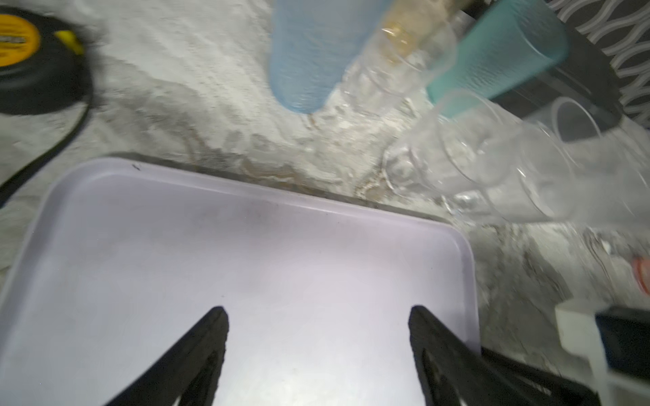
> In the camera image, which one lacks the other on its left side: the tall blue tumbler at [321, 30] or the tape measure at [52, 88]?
the tape measure
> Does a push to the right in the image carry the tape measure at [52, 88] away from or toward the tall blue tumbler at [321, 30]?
toward
